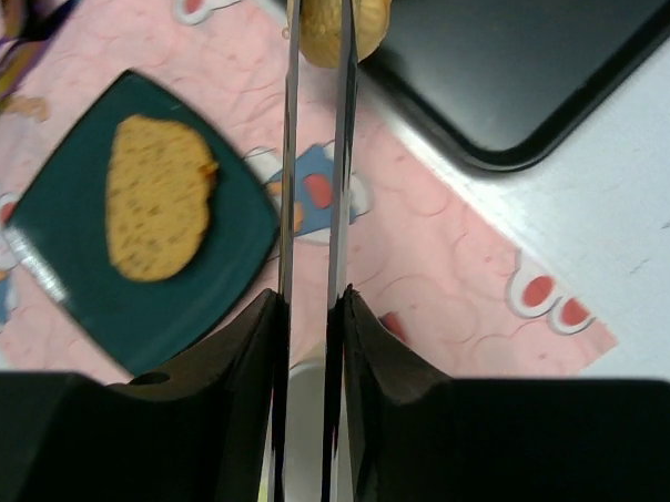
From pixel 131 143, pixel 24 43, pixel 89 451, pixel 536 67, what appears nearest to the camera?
pixel 89 451

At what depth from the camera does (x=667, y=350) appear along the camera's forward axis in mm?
272

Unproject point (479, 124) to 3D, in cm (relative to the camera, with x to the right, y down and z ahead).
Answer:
(9.5, -8.3, 28.6)

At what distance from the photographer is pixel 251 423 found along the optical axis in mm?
94

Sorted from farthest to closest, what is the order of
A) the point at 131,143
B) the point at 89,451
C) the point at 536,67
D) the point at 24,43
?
the point at 24,43
the point at 131,143
the point at 536,67
the point at 89,451

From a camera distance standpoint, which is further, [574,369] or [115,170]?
[115,170]

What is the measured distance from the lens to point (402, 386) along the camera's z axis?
71 millimetres

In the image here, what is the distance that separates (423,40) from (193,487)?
0.982ft

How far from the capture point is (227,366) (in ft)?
0.270

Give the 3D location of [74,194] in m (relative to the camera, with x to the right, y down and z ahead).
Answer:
(-0.202, -0.044, 0.332)

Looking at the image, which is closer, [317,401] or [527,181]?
[317,401]

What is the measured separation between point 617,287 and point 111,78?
394 millimetres

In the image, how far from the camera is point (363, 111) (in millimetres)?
301

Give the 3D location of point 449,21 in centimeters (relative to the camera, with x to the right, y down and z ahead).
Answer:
(7.6, -15.3, 28.7)

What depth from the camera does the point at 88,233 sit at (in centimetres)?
33.1

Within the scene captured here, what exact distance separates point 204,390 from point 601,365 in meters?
0.292

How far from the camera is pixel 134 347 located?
0.326 meters

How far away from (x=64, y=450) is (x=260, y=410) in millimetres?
75

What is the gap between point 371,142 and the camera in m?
0.301

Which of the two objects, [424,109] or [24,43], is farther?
[24,43]

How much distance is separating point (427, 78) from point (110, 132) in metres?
0.234

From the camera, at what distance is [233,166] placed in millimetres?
302

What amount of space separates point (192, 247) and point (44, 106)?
188 millimetres
